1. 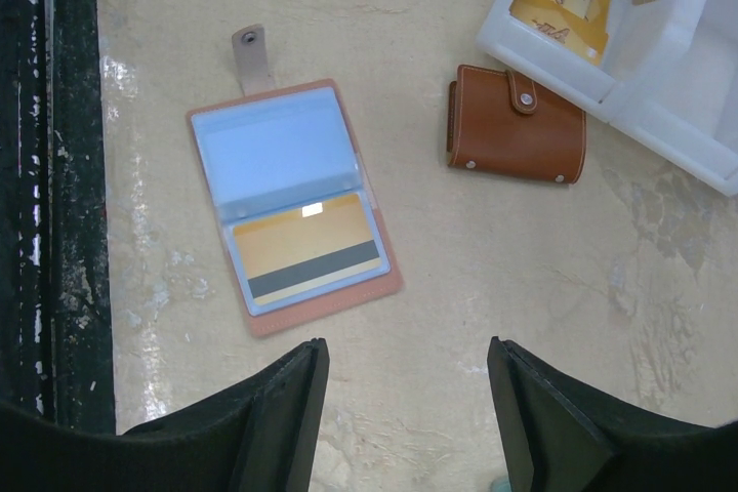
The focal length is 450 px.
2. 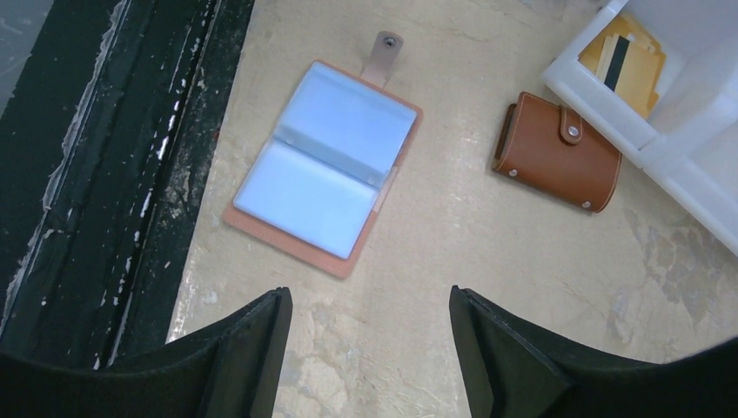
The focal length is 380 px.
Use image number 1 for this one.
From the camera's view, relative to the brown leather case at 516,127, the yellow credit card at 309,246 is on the left.
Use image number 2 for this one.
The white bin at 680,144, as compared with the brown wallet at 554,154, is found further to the right in the image.
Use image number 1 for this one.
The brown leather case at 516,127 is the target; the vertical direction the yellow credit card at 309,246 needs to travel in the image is up.
